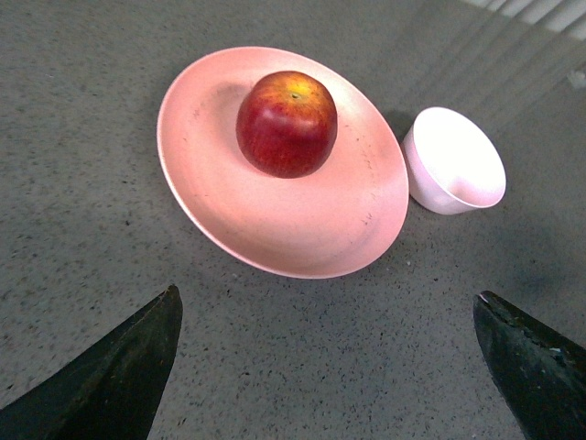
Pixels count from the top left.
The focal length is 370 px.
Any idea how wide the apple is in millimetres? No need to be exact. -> 77 millimetres
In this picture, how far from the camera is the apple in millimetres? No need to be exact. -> 260 millimetres
